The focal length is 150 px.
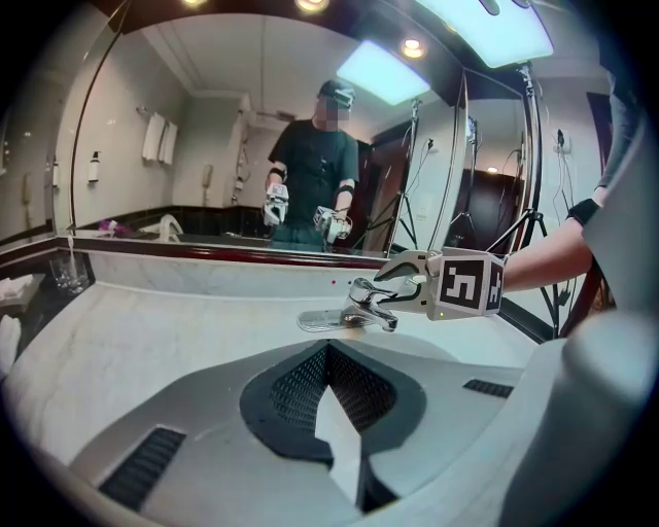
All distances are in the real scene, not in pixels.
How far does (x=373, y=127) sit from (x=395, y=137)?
31.7 cm

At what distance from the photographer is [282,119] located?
154.9 cm

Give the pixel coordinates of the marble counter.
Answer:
(155, 320)

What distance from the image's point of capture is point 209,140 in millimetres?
1065

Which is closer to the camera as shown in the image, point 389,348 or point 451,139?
point 389,348

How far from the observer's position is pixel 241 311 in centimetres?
31.9

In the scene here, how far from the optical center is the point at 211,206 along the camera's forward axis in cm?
133.0

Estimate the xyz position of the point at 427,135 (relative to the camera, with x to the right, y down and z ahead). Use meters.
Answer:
(0.756, -0.943, 0.845)

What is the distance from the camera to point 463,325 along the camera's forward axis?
1.345 ft

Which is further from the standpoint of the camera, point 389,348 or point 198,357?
point 389,348

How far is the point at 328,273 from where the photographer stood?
1.364ft

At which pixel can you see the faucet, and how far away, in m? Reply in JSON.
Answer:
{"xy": [361, 306], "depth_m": 0.328}

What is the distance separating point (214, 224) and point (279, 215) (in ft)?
4.192

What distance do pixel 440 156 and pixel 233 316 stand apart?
1.352m

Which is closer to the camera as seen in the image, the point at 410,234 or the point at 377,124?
the point at 410,234

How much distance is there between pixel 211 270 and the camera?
30.8 centimetres

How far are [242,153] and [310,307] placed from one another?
2214 millimetres

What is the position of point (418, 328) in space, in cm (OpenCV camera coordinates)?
(25.8, 19.1, 37.9)

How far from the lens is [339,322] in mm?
354
